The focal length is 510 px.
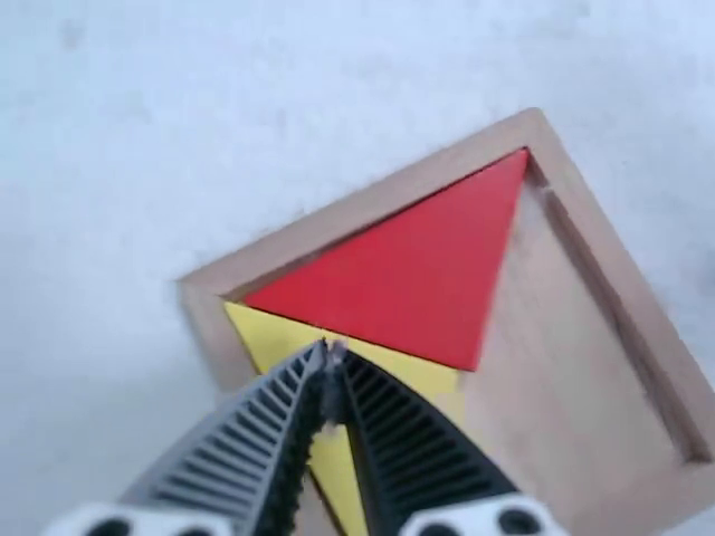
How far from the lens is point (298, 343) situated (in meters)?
0.135

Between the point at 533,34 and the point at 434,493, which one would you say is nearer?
the point at 434,493

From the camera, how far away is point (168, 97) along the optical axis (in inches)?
5.78

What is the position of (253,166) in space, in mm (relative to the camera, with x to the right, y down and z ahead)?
(-27, -27, 146)

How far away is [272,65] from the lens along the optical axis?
0.147m

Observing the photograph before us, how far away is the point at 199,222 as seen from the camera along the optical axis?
144 mm

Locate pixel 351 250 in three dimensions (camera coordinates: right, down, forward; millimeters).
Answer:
(2, -3, 138)

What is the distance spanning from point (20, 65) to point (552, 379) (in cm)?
17.6

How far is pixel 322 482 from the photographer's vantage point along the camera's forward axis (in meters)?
0.132

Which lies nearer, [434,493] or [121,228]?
[434,493]

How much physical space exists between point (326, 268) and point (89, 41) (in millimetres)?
96

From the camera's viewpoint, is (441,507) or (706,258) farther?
(706,258)

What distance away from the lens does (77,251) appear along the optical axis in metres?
0.144

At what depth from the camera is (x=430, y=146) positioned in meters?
0.146

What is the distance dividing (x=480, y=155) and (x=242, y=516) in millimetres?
108

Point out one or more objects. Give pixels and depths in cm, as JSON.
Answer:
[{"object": "large red triangle", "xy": [413, 280], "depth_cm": 13.6}, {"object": "yellow triangle", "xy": [274, 336], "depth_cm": 13.5}, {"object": "square wooden tray", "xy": [369, 195], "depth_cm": 14.2}]

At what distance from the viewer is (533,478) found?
0.453 ft

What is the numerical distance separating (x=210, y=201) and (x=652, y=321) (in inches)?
5.00
